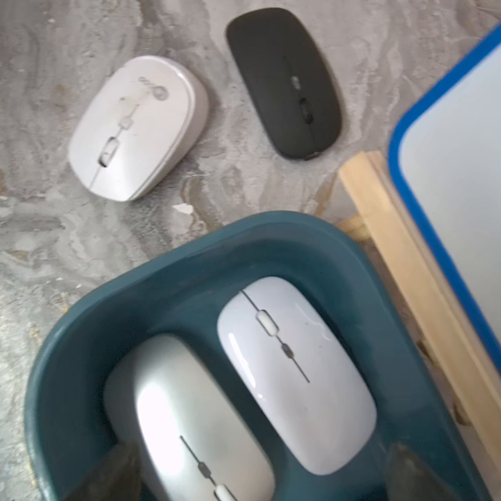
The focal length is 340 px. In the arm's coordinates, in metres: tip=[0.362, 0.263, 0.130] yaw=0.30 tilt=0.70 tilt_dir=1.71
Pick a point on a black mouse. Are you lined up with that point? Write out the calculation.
Black mouse: pixel (274, 49)
Going straight down, the gripper lands at: (240, 401)
Offset right in the image ≈ 0.019 m
Offset up in the image ≈ 0.222 m
Image right, in the arm's axes = (cos(yaw), sin(yaw)) = (cos(0.30), sin(0.30)) = (0.955, 0.296)
Image up, in the arm's axes = (-sin(yaw), cos(yaw)) = (-0.296, 0.955)
Move = offset right × image right + offset up × image up = 0.019 × (0.955, 0.296) + 0.222 × (-0.296, 0.955) = (-0.048, 0.218) m
New position = tip + move = (0.362, 0.263) + (-0.048, 0.218) = (0.314, 0.481) m
Distance to move = √((-0.048)² + 0.218²) = 0.223 m
Lined up (within 0.02 m)? 0.223 ≥ 0.02, so no
